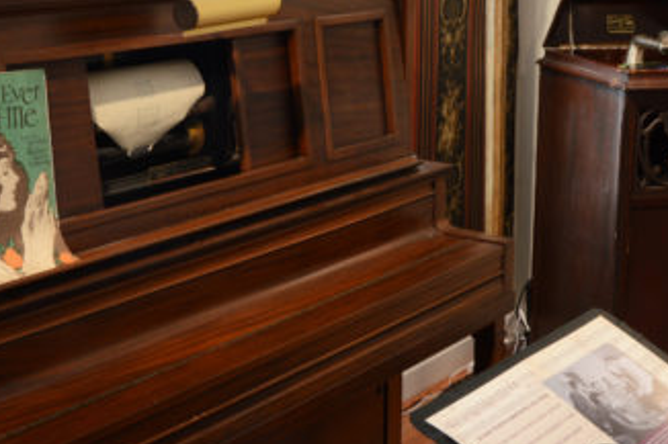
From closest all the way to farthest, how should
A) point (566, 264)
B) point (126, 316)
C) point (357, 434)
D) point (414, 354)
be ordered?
point (126, 316) < point (414, 354) < point (357, 434) < point (566, 264)

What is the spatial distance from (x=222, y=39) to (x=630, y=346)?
847mm

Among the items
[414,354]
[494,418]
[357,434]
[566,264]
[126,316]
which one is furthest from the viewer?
[566,264]

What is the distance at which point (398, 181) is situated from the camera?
243 cm

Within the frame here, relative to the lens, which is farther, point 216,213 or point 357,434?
point 357,434

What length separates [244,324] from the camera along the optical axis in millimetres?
1991

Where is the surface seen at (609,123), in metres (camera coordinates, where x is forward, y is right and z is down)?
(3.33, 0.74, -0.26)

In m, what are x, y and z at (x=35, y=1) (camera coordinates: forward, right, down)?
(1.73, -0.41, -0.31)

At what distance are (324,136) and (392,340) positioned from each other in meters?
0.40

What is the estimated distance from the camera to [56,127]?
179cm

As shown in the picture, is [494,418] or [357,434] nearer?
[494,418]

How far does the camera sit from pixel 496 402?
60.8 inches

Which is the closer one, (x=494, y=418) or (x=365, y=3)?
(x=494, y=418)

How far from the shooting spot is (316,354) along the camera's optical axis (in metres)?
2.00

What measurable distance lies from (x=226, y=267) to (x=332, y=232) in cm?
29

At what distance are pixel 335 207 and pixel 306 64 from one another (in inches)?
10.5

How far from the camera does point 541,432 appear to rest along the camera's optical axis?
1535mm

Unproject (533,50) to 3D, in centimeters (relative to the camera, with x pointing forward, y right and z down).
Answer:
(421, 68, -59)

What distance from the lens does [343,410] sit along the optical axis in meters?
2.57

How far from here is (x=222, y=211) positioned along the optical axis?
2051 millimetres

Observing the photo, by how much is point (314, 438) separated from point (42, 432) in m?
0.97

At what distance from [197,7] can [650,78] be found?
1783 millimetres

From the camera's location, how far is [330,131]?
230cm
